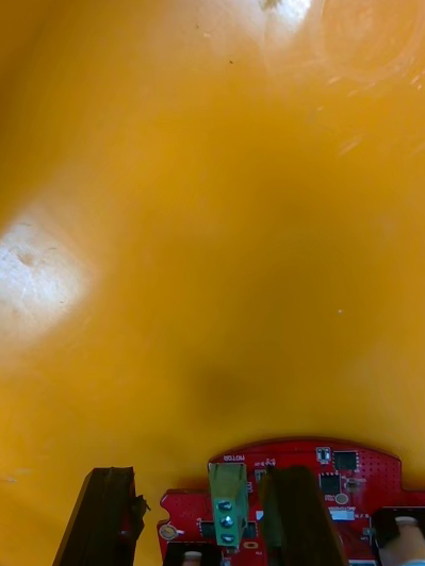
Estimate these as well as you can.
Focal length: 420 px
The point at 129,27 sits 0.080 m from the camera.
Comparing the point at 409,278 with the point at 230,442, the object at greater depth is the point at 230,442.
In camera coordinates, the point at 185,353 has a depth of 0.110 m.
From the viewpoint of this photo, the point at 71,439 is 0.126 m away.
